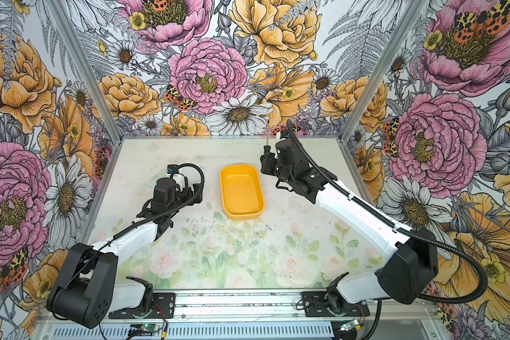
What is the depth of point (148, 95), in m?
1.087
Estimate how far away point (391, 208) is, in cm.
94.7
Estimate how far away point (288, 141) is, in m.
0.626
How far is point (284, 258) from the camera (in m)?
0.860
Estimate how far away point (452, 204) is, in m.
0.699
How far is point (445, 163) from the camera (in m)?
0.717
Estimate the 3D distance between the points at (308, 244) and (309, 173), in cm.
42.6
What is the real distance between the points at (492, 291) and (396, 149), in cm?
48.9
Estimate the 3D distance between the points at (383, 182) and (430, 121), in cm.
31.2
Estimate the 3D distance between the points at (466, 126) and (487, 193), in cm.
18.4
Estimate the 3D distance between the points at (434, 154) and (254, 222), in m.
0.635
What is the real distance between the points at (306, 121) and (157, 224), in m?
0.914
